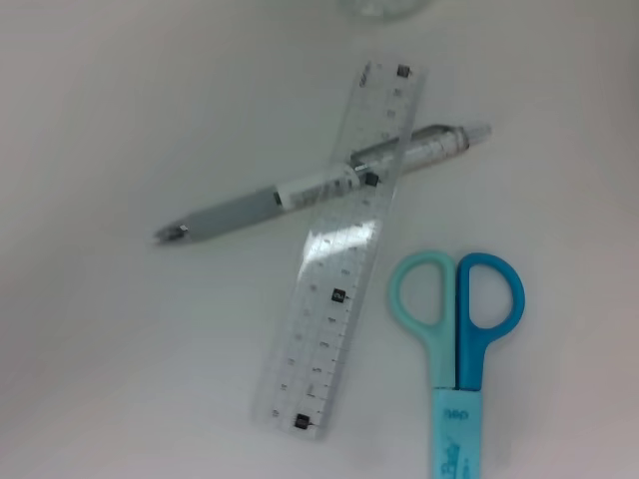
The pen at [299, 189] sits 25.1 cm from the camera.
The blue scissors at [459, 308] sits 23.7 cm from the camera.
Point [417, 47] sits 27.9 cm from the camera.
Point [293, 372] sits 23.4 cm from the camera.
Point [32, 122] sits 27.5 cm from the camera.
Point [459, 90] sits 27.2 cm from the camera.
